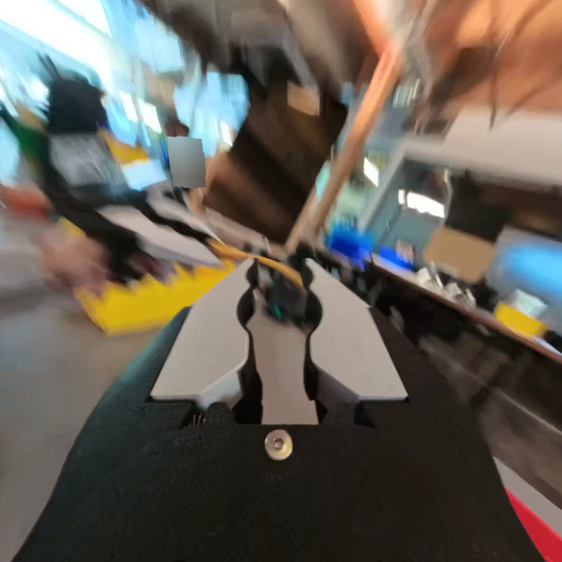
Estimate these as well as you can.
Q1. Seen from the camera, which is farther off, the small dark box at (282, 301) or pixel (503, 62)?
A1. Pixel (503, 62)

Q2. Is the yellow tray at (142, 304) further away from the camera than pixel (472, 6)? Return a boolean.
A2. False

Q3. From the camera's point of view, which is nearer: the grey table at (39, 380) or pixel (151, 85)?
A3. The grey table at (39, 380)

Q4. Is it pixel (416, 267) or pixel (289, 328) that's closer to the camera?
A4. Pixel (289, 328)

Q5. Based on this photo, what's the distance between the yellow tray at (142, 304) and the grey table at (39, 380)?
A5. 0.5 feet

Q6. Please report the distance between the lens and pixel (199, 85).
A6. 13.2 feet

